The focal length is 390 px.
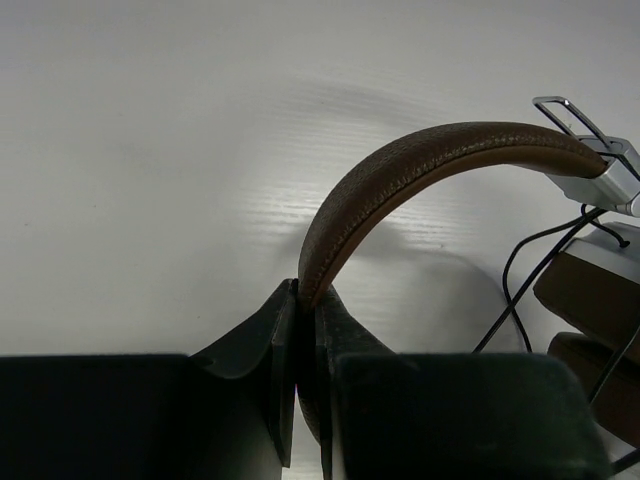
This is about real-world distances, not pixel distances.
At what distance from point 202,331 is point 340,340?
5.21 inches

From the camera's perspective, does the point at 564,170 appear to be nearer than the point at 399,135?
Yes

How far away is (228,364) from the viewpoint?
0.071 meters

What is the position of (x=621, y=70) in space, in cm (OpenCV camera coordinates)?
(22.0, -12.9, 28.5)

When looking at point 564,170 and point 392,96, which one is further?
point 392,96

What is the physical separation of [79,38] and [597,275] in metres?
0.268

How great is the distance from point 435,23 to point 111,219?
9.09 inches

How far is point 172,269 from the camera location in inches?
7.85

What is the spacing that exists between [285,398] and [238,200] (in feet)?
0.456

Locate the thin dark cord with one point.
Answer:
(520,290)

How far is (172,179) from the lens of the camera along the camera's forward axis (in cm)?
20.5

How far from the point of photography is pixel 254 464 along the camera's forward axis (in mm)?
68

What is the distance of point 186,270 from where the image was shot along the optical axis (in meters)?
0.201

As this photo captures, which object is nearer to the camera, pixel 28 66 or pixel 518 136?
pixel 518 136

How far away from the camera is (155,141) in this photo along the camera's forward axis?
20.5 cm

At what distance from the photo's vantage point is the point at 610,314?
0.474ft

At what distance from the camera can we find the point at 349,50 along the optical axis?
0.237 meters

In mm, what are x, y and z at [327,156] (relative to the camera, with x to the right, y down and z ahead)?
(3, -51, 226)
